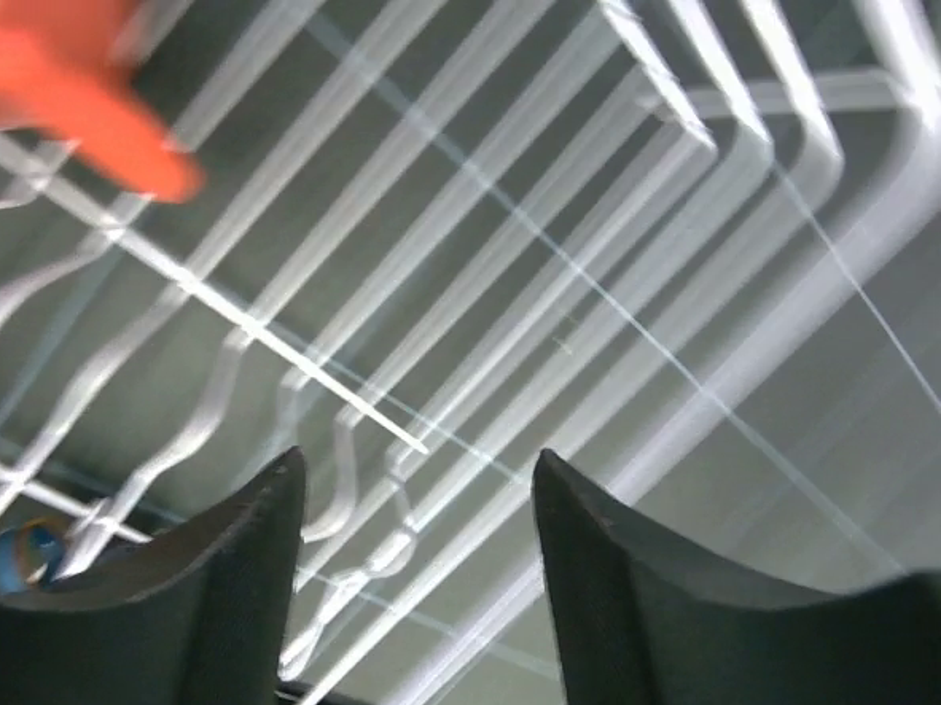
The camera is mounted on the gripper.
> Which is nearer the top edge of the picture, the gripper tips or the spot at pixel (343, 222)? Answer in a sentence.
The spot at pixel (343, 222) is closer to the top edge than the gripper tips.
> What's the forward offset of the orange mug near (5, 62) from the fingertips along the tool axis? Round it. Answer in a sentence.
Counting only the direction the gripper points, the orange mug near (5, 62) is ahead of the jaw tips by 5 centimeters.
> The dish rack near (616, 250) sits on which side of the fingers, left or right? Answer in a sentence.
The lateral correction needed for the dish rack near (616, 250) is to the right.
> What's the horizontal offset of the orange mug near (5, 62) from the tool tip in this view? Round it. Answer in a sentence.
To line the gripper up with the orange mug near (5, 62), it needs to move 8 centimeters to the left.
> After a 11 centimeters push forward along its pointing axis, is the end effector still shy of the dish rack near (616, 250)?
Yes.
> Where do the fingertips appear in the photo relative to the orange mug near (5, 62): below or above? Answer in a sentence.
In the photo, the fingertips are below the orange mug near (5, 62).
